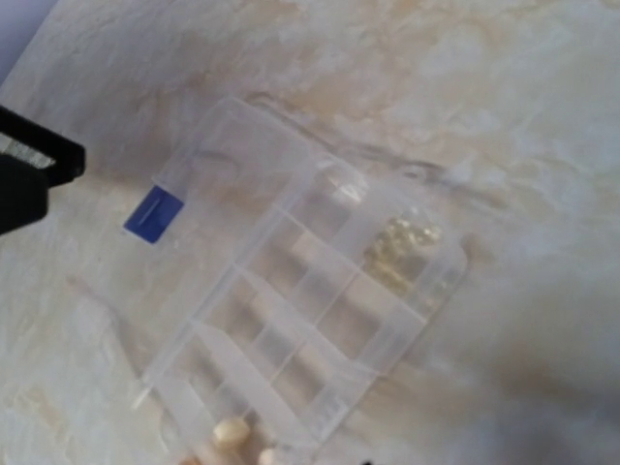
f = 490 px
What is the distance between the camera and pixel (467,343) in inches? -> 5.3 inches
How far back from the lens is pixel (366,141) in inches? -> 7.3 inches
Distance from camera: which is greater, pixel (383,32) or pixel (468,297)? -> Pixel (383,32)
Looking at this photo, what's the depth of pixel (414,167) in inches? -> 6.7 inches
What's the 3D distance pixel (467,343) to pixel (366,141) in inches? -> 3.4 inches
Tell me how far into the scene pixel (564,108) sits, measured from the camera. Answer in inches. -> 5.8 inches
